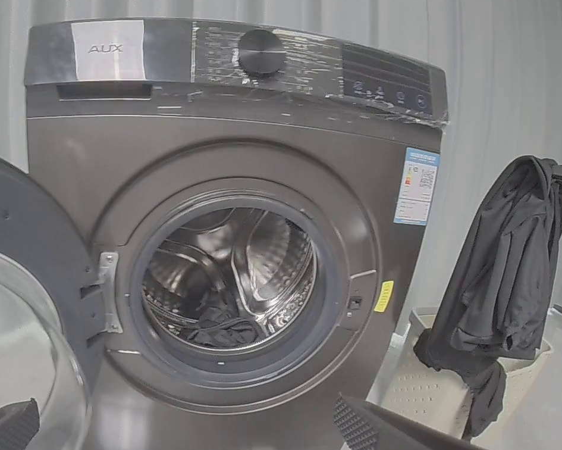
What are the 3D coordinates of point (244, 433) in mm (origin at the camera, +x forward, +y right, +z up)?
(529, -48, -404)

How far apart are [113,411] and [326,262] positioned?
0.449m

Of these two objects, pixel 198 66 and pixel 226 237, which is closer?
pixel 198 66

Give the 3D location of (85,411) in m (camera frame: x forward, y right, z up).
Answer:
(0.230, -0.182, -0.188)

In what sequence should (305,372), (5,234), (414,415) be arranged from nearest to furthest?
1. (5,234)
2. (305,372)
3. (414,415)

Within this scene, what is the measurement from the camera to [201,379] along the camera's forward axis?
1.544ft

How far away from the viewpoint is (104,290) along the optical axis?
1.260 feet

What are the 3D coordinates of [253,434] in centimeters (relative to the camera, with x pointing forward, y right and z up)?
(53.5, -3.2, -40.8)

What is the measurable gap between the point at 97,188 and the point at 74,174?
36mm

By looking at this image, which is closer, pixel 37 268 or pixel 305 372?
pixel 37 268

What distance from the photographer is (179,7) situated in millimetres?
755

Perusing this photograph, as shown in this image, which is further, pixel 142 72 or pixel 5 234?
pixel 142 72

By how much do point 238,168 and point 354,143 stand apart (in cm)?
16.2

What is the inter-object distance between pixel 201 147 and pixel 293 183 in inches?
5.18

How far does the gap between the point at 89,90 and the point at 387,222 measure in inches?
17.66

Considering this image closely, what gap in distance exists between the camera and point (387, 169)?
45.4cm

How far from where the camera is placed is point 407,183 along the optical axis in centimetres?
47.0

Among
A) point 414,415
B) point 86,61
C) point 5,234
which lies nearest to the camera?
point 5,234

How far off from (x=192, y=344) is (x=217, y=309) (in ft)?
0.774

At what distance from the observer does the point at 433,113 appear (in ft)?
1.459

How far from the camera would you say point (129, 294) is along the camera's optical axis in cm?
39.7

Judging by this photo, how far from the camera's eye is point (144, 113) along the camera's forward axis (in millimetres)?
338

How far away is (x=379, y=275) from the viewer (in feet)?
1.648
